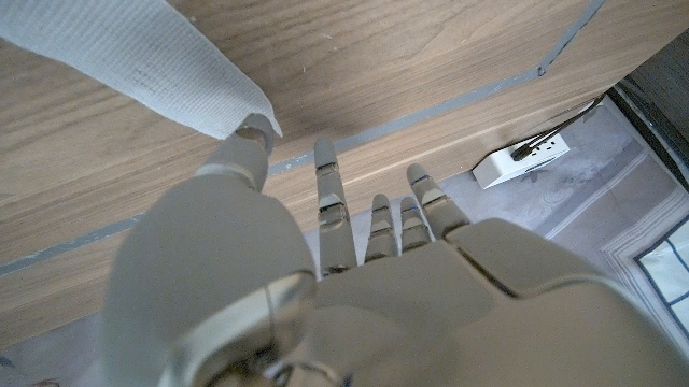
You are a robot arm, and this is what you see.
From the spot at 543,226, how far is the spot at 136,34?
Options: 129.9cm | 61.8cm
61.8cm

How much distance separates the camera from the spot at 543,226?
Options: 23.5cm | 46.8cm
46.8cm

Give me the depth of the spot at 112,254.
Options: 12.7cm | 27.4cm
27.4cm

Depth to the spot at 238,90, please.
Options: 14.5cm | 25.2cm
14.5cm

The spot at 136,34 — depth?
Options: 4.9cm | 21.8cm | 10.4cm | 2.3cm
10.4cm

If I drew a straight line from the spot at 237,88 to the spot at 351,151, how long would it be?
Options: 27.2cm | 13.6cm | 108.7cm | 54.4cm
13.6cm

